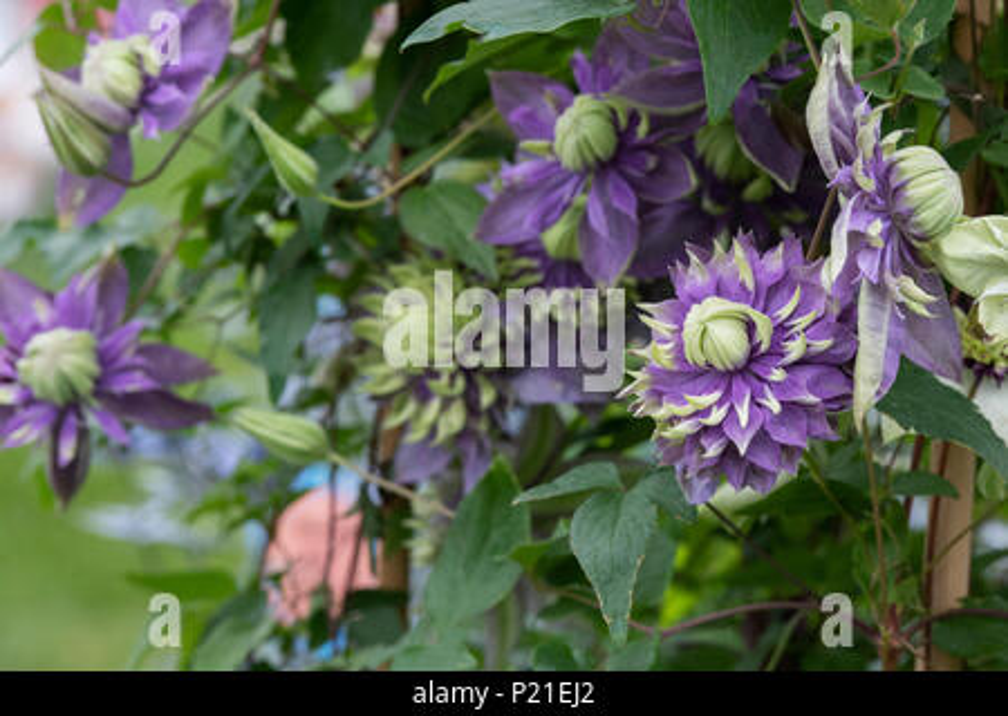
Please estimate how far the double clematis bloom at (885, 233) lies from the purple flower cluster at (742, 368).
6.2 centimeters
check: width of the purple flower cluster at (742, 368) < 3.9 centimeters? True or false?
false
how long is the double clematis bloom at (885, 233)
9.8 centimeters
